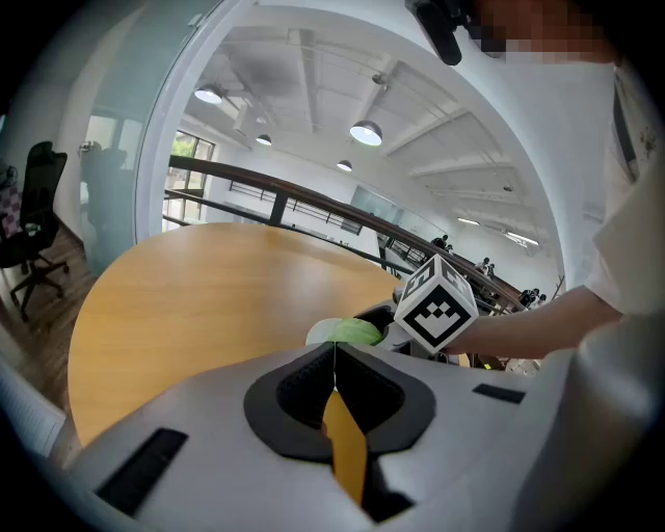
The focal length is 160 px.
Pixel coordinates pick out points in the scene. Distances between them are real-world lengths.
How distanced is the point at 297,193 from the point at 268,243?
1.227 feet

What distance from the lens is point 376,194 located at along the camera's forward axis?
605.6 centimetres

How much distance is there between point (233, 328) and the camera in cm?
21.3

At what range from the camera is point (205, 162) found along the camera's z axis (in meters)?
0.656

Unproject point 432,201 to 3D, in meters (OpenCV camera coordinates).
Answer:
(4.430, -2.834, 6.041)

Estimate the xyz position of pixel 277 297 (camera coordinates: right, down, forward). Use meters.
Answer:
(-0.119, 0.072, 0.321)

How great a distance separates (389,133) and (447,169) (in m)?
2.204

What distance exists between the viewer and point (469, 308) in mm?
121

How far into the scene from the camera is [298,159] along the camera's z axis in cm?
559.0

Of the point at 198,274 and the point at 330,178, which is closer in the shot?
the point at 198,274

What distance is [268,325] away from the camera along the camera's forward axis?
24.8 centimetres

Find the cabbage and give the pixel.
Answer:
[353,331]

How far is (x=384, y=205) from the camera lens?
6.232m

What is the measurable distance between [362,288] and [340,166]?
5.731 metres

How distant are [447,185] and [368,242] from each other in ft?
13.092

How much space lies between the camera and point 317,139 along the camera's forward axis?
17.255 ft

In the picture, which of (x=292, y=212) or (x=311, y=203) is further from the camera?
(x=292, y=212)

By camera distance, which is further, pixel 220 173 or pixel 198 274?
pixel 220 173
